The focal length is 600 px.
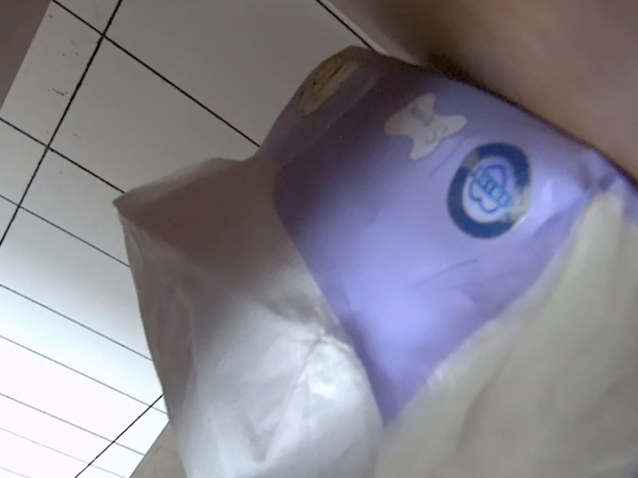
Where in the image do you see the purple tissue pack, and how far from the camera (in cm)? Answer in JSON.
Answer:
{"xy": [449, 291], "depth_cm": 11.6}

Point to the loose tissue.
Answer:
[272, 423]

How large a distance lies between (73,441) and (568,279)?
53.0cm

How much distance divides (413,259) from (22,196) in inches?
13.07

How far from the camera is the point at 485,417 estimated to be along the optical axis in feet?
0.389

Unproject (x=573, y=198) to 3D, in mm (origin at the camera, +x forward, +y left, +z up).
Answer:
(113, -47, 7)

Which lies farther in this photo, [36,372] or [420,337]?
[36,372]

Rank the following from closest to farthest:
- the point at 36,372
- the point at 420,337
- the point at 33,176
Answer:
1. the point at 420,337
2. the point at 33,176
3. the point at 36,372

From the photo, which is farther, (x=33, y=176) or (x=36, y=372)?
(x=36, y=372)

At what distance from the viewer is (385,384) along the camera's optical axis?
11.5 cm

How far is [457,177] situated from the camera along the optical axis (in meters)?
0.120

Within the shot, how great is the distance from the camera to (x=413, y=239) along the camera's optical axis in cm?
12.0

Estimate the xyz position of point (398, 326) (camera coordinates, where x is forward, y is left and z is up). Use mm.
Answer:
(117, -16, -16)

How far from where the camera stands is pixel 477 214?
0.117 meters

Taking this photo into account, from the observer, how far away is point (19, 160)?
363mm

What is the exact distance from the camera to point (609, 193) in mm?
114

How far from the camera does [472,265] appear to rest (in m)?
0.115

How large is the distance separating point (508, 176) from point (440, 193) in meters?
0.013

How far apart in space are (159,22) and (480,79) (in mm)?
225
